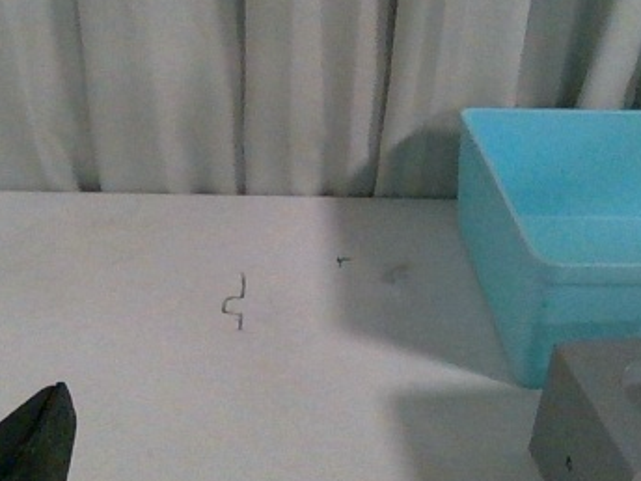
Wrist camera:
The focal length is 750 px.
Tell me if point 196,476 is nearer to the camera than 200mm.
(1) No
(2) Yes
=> (1) No
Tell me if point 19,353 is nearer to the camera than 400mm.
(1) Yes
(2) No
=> (2) No
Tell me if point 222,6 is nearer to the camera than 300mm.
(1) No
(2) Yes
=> (1) No
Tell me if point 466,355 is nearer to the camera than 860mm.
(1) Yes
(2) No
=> (1) Yes
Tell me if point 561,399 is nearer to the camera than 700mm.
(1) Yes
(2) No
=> (1) Yes
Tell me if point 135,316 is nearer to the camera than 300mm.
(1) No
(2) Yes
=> (1) No
